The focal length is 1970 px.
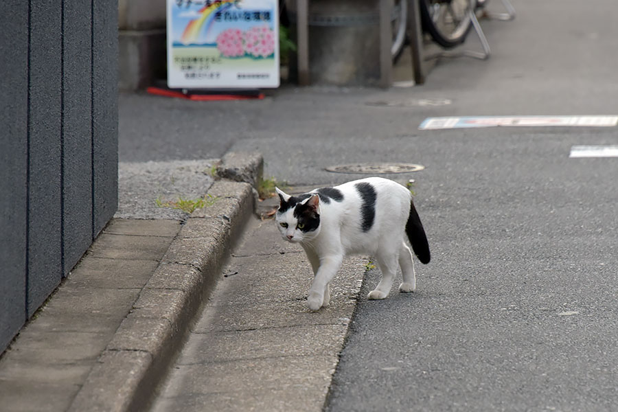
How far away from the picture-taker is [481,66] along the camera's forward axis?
28.6 meters

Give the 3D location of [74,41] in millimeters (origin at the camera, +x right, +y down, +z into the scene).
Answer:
(-1112, -780, 9336)

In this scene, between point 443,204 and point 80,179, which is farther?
point 443,204

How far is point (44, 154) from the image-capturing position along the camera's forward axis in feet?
26.8

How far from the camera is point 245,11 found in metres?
23.9

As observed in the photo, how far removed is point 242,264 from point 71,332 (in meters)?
3.37

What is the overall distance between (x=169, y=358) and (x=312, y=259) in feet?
5.38

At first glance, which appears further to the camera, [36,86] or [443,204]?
[443,204]

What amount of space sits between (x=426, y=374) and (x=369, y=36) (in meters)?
18.4

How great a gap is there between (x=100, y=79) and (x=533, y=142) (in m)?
7.89

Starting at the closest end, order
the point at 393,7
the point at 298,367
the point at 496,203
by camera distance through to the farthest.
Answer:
the point at 298,367 < the point at 496,203 < the point at 393,7

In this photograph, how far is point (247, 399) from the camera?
7027 millimetres

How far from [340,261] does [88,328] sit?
159 cm

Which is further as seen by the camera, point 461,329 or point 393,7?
point 393,7

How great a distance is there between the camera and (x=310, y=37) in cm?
2594

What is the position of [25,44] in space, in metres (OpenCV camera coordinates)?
(-1.10, -0.63, 7.61)

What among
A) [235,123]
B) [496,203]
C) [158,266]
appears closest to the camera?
[158,266]

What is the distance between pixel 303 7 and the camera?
24.9 meters

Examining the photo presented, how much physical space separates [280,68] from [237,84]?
10.4 ft

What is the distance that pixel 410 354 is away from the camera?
7848 millimetres

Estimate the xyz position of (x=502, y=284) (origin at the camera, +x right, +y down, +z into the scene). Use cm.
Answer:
(96, 39, 977)

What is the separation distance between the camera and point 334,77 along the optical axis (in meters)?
25.8

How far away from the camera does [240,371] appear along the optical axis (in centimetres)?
762
